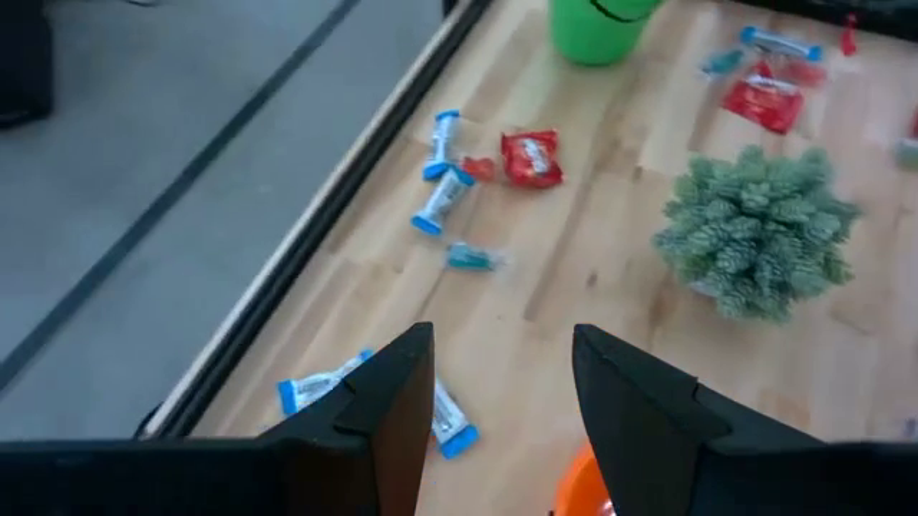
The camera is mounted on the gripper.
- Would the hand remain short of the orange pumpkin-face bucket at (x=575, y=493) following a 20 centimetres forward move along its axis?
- no
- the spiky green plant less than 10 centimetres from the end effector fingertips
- no
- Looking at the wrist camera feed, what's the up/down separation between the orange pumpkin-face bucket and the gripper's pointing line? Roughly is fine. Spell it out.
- down: seventeen centimetres
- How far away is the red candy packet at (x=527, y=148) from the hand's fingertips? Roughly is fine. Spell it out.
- forty-five centimetres
